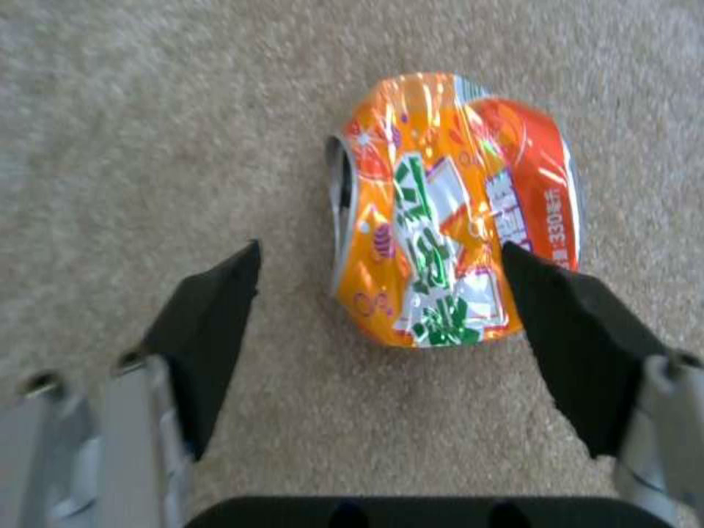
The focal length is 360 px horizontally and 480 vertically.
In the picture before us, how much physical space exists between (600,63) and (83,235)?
320 millimetres

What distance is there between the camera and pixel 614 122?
0.764 feet

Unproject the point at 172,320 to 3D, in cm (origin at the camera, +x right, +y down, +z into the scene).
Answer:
(-4.4, 1.0, 8.5)

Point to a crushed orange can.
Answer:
(447, 213)

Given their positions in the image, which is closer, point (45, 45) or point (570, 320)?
point (570, 320)

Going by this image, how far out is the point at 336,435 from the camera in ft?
0.612

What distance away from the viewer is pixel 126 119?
184mm

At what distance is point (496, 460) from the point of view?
19.9cm

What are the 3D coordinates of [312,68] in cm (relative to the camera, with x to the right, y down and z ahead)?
(-2.3, -8.3, 20.1)

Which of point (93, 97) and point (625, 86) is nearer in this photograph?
point (93, 97)

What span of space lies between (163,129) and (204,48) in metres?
0.040

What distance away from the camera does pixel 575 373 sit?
0.312 ft

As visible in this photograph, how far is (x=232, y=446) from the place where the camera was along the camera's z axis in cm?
17.8

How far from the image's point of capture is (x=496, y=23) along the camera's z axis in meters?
0.225

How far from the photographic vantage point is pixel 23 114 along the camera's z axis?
0.176 meters

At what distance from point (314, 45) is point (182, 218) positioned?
0.337 feet

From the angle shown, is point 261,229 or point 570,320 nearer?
point 570,320

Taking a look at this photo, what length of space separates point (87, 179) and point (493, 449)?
0.792 ft
